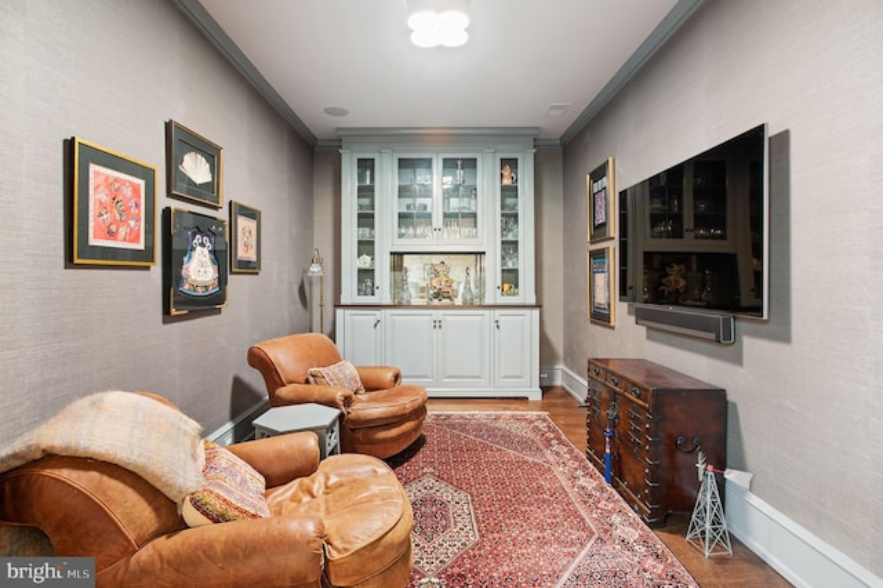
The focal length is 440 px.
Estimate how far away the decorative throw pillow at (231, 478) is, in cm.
141.4
